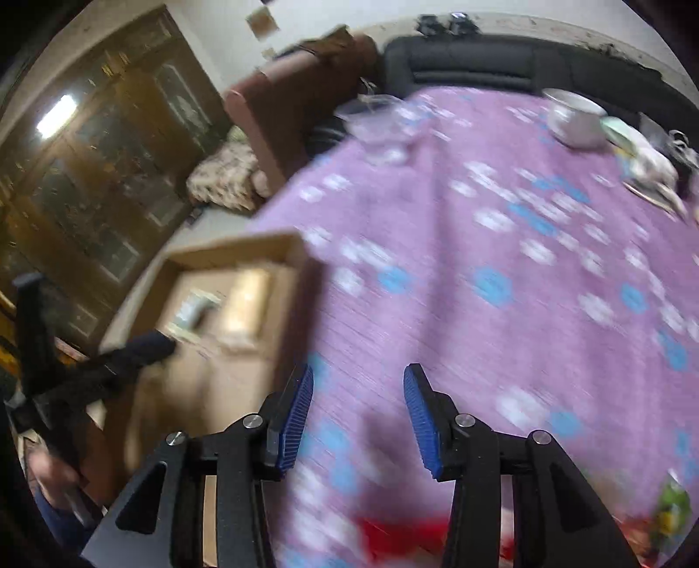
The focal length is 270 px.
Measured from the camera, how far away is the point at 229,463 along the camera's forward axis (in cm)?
5.1

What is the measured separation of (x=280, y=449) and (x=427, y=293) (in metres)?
0.151

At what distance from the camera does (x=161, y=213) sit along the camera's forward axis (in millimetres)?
2331

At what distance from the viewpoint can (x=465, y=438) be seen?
6.5 centimetres

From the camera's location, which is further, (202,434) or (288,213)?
(288,213)

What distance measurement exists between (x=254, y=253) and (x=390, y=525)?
0.246 m

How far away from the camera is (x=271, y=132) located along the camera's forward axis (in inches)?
39.11

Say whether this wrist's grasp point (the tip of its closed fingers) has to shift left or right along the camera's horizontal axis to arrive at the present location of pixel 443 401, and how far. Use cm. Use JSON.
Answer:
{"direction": "right", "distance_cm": 2.9}

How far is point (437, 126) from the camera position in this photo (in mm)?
321

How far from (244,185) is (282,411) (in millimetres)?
1746

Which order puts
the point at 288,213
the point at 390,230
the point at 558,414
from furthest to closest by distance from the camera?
the point at 288,213, the point at 390,230, the point at 558,414

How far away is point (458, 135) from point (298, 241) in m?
0.268

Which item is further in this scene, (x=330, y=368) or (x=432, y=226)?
(x=432, y=226)

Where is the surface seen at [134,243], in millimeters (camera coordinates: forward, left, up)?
(2159, 2433, 627)

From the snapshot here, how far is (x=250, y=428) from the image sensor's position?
65mm

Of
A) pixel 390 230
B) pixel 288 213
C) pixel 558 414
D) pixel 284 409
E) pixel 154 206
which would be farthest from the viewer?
pixel 154 206

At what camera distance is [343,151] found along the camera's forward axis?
0.347 metres

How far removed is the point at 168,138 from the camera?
201.9 cm

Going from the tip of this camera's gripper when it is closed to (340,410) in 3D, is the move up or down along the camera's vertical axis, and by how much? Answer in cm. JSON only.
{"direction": "down", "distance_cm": 3.6}

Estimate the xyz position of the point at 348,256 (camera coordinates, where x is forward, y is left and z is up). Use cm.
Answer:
(23.3, 0.6, 3.8)

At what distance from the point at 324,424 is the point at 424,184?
9.35 inches

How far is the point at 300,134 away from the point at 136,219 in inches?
92.33

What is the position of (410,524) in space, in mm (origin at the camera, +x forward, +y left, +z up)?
(111, -31, -129)

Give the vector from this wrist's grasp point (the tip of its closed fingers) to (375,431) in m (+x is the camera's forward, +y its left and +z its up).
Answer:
(0.019, -0.010, -0.043)

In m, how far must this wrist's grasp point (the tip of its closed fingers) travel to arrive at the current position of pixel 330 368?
0.059

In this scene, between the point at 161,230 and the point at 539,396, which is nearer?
the point at 539,396

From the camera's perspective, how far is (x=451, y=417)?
0.248 feet
